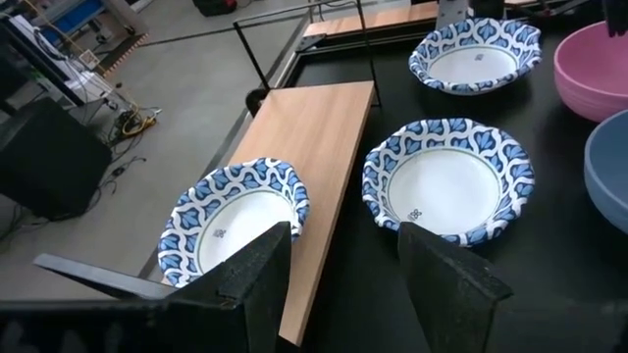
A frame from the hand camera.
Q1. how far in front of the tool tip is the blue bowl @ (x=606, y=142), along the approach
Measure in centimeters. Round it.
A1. approximately 20cm

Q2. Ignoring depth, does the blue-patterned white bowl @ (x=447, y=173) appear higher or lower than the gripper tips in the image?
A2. higher

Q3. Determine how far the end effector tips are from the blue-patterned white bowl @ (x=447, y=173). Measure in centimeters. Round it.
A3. approximately 33cm

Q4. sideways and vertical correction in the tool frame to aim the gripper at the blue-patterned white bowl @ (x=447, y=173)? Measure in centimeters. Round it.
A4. 15cm to the right; 7cm down

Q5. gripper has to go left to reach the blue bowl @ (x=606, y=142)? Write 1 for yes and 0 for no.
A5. 0

